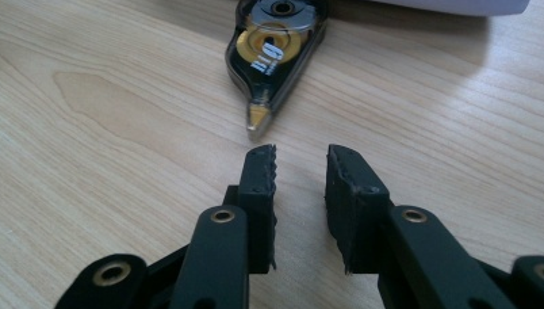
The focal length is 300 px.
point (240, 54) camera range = 5.4 inches
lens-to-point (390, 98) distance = 5.4 inches
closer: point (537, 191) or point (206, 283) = point (206, 283)
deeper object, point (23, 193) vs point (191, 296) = point (23, 193)
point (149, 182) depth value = 4.8 inches
